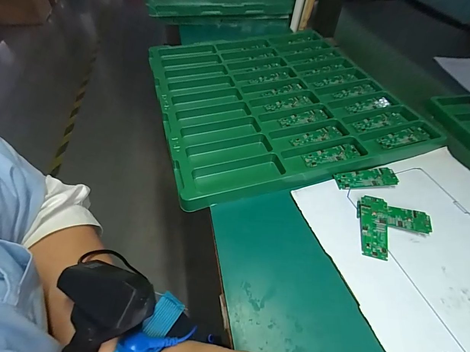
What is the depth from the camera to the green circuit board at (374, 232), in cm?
29.1
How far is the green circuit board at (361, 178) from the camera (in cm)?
33.3
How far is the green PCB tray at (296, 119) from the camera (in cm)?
44.8
